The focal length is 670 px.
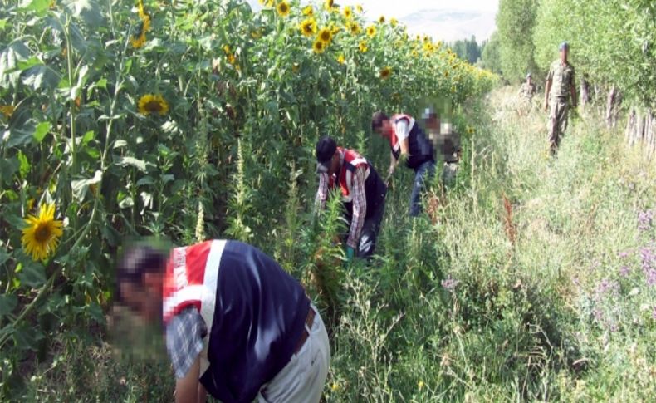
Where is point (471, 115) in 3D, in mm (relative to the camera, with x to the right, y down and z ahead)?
(3331, -1989, 15562)

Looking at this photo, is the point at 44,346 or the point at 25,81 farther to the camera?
the point at 44,346

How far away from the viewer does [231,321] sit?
2361mm

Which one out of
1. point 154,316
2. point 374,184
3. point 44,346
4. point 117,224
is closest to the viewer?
point 154,316

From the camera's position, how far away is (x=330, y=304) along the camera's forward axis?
425 cm

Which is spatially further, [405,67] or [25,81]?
[405,67]

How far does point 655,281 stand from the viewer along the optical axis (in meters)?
3.86

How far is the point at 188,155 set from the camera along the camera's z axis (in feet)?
15.0

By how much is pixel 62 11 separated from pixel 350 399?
2.31 metres

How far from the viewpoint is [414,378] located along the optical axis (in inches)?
140

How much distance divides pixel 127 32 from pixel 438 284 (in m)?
2.54

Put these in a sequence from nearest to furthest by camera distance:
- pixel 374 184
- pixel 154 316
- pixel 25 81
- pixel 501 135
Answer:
1. pixel 154 316
2. pixel 25 81
3. pixel 374 184
4. pixel 501 135

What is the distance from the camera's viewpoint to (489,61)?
2547 inches

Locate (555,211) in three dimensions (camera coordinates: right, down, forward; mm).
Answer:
(2000, 88, 5895)

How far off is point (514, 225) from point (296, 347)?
10.8 ft

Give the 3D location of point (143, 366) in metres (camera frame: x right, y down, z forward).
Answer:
(-0.92, 0.82, 3.34)

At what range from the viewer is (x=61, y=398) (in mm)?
3244

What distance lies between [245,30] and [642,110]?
19.5 feet

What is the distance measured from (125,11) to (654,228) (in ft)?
12.8

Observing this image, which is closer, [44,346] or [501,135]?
[44,346]

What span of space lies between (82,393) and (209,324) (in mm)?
1430

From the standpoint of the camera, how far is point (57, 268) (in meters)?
3.47

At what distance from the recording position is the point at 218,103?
16.1ft
